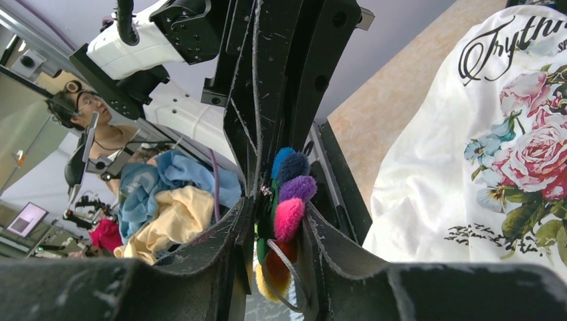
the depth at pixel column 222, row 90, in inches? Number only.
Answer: 7.6
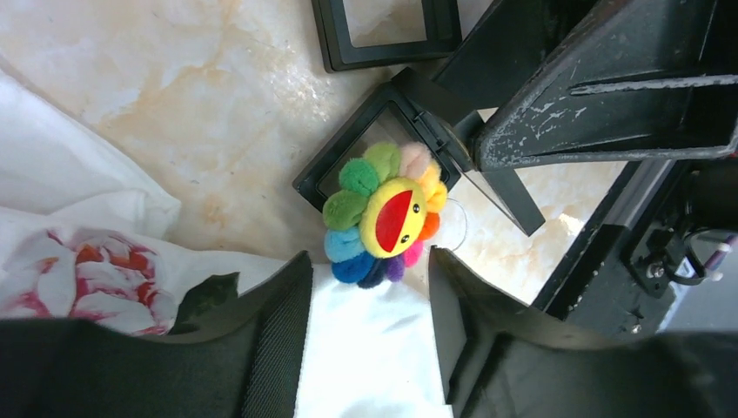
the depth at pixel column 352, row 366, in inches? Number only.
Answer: 8.2
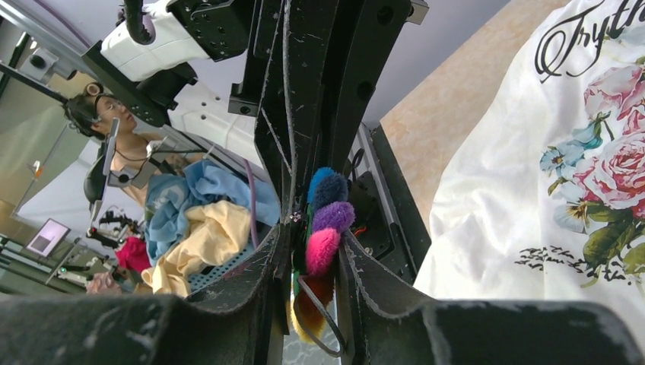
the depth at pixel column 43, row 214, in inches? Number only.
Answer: 123.5
